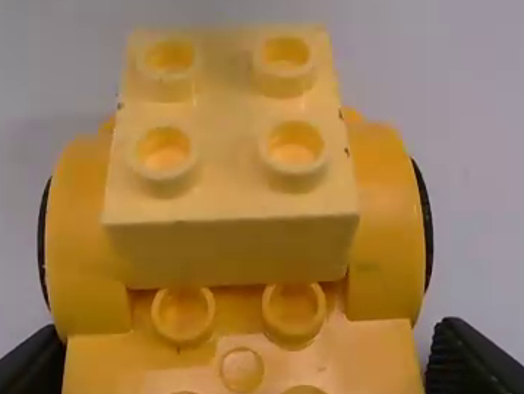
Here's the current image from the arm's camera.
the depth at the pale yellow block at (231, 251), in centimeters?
7.6 cm
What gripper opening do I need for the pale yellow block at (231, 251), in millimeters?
32 mm
